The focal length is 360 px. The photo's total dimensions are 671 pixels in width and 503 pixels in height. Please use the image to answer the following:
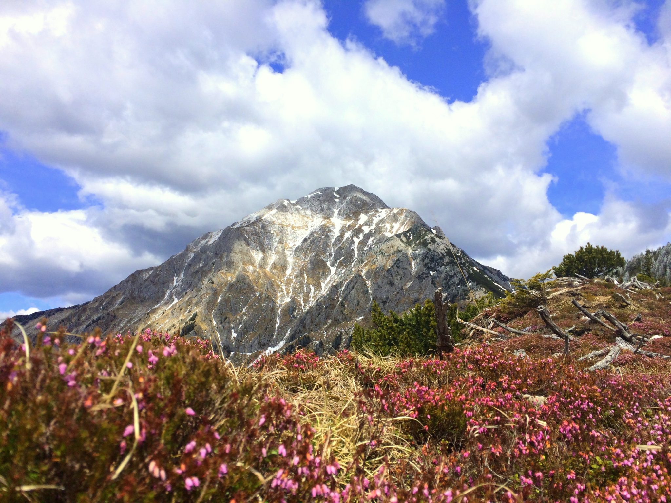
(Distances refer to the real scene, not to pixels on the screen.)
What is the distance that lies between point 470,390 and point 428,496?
2.92 metres

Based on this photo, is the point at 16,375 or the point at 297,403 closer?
the point at 16,375

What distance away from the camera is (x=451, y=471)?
359 cm

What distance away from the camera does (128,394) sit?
2.05 meters

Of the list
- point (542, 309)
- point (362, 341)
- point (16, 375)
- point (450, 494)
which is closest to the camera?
point (16, 375)

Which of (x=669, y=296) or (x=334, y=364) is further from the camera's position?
(x=669, y=296)

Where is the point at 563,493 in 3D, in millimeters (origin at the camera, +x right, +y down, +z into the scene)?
(2148, 2285, 3439)

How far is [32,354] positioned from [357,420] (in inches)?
124

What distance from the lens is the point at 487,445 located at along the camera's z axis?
393 centimetres

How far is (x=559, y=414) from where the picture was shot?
5.00 meters

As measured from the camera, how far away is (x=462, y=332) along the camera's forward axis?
1495 centimetres

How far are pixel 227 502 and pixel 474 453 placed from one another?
9.41 ft

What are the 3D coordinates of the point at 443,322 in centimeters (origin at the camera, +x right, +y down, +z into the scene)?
(268, 177, 903)

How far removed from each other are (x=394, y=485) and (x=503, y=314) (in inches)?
713

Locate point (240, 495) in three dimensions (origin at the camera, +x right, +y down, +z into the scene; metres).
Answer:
(-0.52, 1.32, 1.97)

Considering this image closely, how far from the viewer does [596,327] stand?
46.3ft

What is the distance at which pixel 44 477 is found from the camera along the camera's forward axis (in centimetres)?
157

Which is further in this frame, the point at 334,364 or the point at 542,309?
the point at 542,309

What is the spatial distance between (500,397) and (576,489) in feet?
5.84

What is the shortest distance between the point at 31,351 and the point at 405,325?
1264cm

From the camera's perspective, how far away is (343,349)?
7770 mm

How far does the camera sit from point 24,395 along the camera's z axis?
1.67 metres

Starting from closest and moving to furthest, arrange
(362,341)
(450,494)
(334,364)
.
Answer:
(450,494), (334,364), (362,341)
